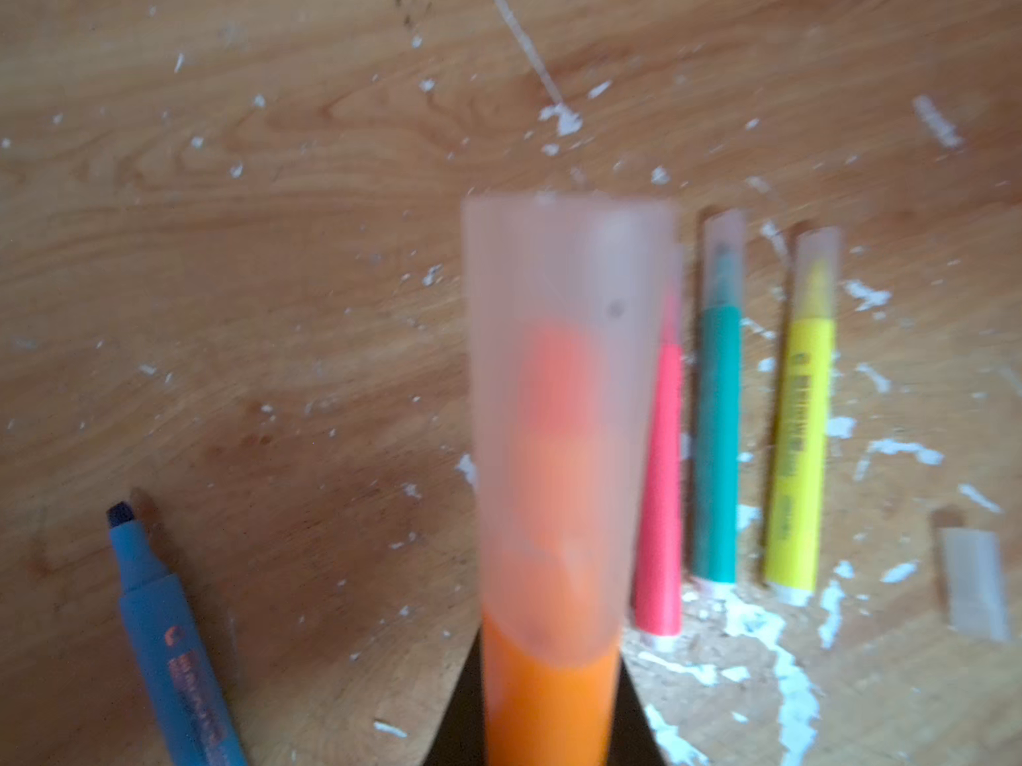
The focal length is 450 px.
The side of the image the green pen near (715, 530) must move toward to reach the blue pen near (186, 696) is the left.
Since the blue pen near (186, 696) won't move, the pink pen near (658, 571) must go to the left in the image to meet it.
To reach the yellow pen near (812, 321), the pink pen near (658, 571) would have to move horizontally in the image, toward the right.
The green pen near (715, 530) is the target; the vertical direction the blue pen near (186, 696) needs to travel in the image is up.
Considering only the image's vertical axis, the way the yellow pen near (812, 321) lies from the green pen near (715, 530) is up.
